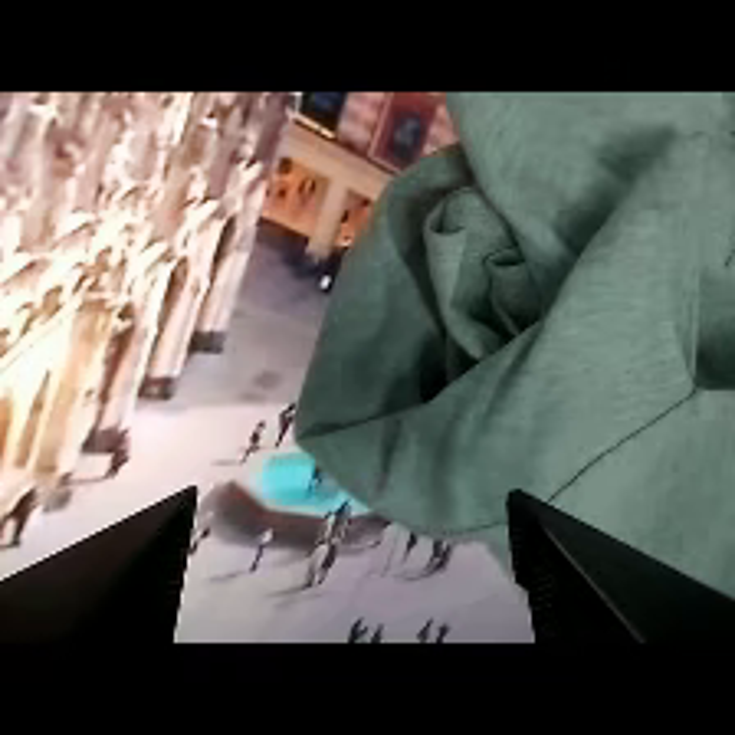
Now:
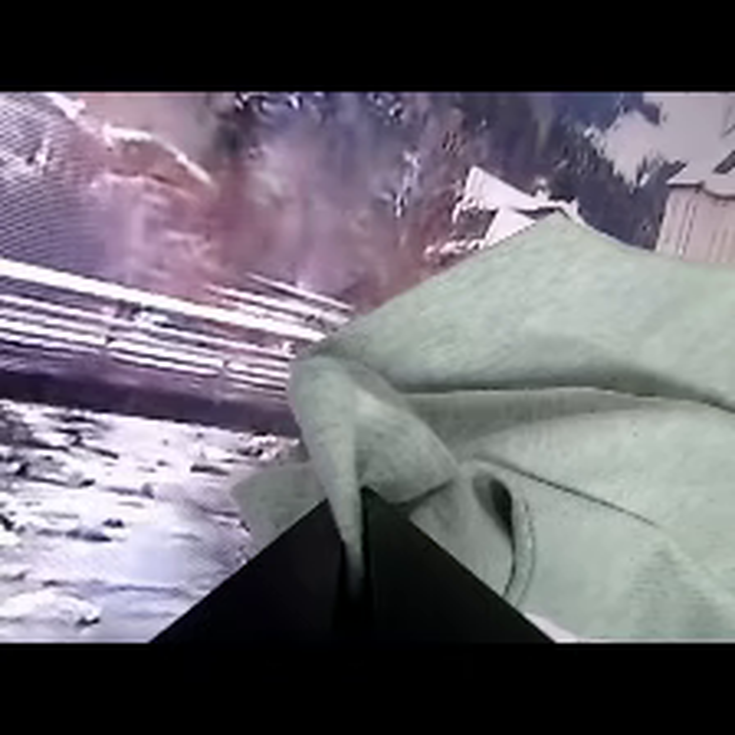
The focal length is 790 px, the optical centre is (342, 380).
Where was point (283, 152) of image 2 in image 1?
out of view
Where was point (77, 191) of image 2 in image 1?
out of view
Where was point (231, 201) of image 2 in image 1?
out of view
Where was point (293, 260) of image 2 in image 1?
out of view
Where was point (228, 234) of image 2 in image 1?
out of view
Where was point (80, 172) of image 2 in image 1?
out of view
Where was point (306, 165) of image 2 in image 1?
out of view
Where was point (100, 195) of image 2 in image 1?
out of view
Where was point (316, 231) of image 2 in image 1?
out of view
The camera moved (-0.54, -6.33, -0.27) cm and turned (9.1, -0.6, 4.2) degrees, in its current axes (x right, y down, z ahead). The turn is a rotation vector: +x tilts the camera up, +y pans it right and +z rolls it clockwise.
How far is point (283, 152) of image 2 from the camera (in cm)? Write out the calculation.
In image 1: out of view, so can't triangulate
Depth ≈ 26.4 cm
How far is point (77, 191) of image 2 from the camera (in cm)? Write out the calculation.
In image 1: out of view, so can't triangulate
Depth ≈ 23.5 cm
